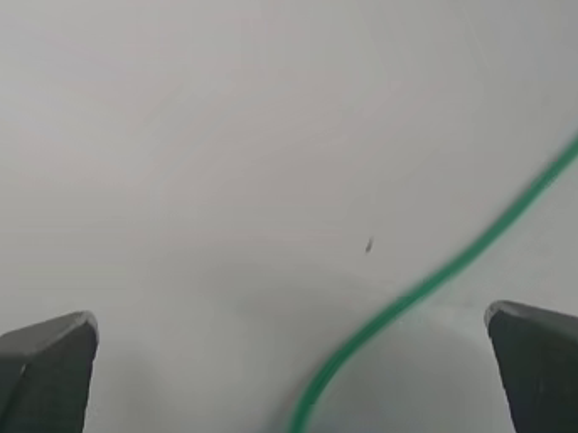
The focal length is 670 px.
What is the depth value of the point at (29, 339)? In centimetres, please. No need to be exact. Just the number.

8

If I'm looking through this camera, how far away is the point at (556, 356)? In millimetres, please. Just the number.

83

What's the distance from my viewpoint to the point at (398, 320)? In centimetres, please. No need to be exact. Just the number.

13

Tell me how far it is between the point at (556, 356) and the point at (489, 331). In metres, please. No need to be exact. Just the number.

0.02

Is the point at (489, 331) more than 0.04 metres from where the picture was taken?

Yep.

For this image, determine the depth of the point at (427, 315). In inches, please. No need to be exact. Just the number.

5

